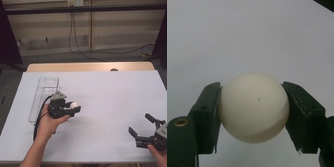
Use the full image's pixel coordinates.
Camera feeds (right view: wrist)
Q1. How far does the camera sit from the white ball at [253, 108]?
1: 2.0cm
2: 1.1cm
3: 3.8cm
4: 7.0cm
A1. 4

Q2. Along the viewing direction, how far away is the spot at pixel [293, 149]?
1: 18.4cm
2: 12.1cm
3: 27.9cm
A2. 1

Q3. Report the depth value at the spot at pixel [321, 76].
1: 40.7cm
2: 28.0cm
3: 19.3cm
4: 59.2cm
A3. 2

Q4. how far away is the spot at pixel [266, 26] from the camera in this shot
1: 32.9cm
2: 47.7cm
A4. 1

